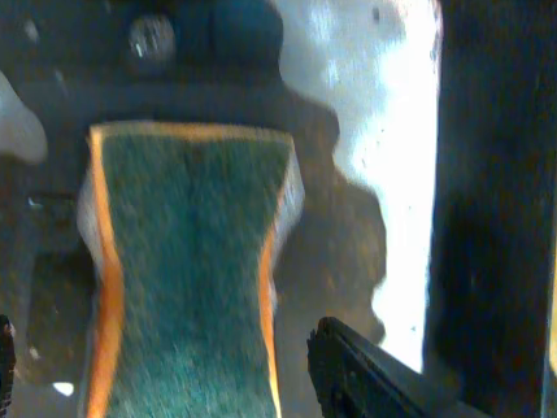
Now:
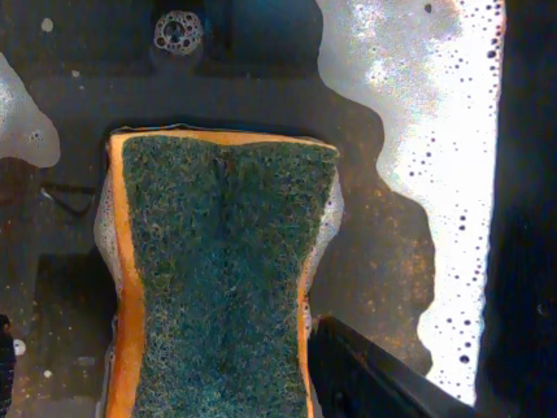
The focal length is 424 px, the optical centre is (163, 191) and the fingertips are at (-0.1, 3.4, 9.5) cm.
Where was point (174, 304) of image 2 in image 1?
[149, 279]
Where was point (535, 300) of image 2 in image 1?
[470, 274]
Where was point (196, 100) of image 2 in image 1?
[169, 99]
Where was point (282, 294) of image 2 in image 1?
[245, 269]
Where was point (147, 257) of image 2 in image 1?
[125, 238]
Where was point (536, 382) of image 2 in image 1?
[472, 347]
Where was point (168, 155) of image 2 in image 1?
[141, 145]
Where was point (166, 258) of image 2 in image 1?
[142, 238]
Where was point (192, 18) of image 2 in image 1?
[164, 22]
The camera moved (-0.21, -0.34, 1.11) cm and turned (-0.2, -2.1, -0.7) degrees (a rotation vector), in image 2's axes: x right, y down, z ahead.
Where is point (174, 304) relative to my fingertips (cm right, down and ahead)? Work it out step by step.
Same point in image 1: (149, 279)
Lens distortion: small
With the camera's turn undone = (149, 279) rotated by (0.2, 2.1, 0.7) degrees = (163, 277)
Parallax in y = 277 − 304 = -27 px
Pixels from centre = 277 − 191 = 86 px
Depth = (focal length × move down − pixels from centre × move ahead) ÷ parallax = (424 × (-0.34) − 86 × 1.11) ÷ (-27) = (-144.16 − 95.46) ÷ (-27) = -239.62 ÷ (-27) = 8.9 cm
Right of the camera = (x − centre x) × depth ÷ focal length = (174 − 163) × 8.9 ÷ 424 = 0.2 cm
Down from the camera = (y − centre y) × depth ÷ focal length = (304 − 191) × 8.9 ÷ 424 = 2.4 cm
From the fingertips = (right, down, depth) − fingertips = (0.2, 2.4, 8.9) − (-0.1, 3.4, 9.5) = (0.3, -1.0, -0.6) cm
Would closing now pinch that exact spot? maybe
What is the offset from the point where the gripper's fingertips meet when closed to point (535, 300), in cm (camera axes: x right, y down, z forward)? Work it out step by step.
Same point in image 1: (470, 274)
Lens distortion: small
With the camera's turn undone = (470, 274) rotated by (0.2, 2.1, 0.7) degrees = (493, 279)
Parallax in x = 493 − 535 = -42 px
Pixels from centre = 493 − 163 = 330 px
Depth = (focal length × move right − pixels from centre × move ahead) ÷ parallax = (424 × (-0.21) − 330 × 1.11) ÷ (-42) = (-89.04 − 366.3) ÷ (-42) = -455.34 ÷ (-42) = 10.8 cm
Right of the camera = (x − centre x) × depth ÷ focal length = (535 − 163) × 10.8 ÷ 424 = 9.5 cm
Down from the camera = (y − centre y) × depth ÷ focal length = (300 − 191) × 10.8 ÷ 424 = 2.8 cm
From the fingertips = (right, down, depth) − fingertips = (9.5, 2.8, 10.8) − (-0.1, 3.4, 9.5) = (9.6, -0.6, 1.3) cm
Would closing now pinch that exact spot? no
